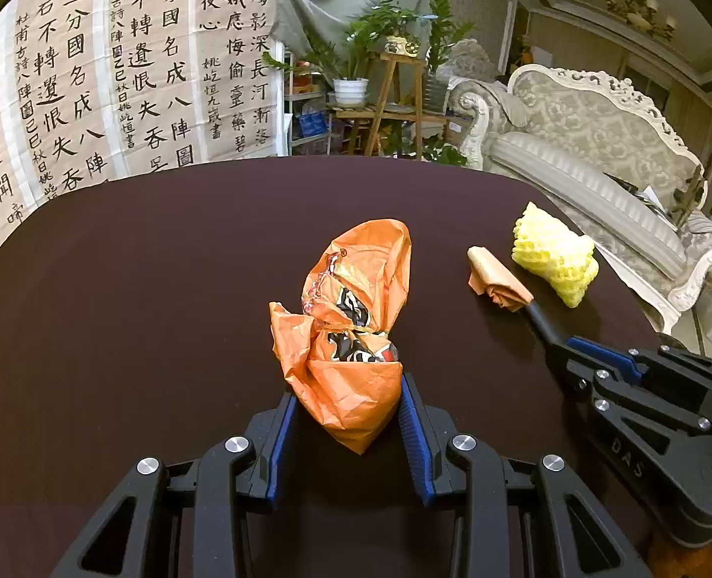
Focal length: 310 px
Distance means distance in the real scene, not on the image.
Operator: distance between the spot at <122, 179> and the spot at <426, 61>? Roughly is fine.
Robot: ~138 centimeters
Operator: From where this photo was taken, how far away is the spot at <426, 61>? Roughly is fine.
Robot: ~111 centimeters
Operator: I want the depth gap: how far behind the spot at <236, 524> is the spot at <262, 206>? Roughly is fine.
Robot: ~20 centimeters
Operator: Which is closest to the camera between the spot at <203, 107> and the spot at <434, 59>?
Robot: the spot at <203, 107>
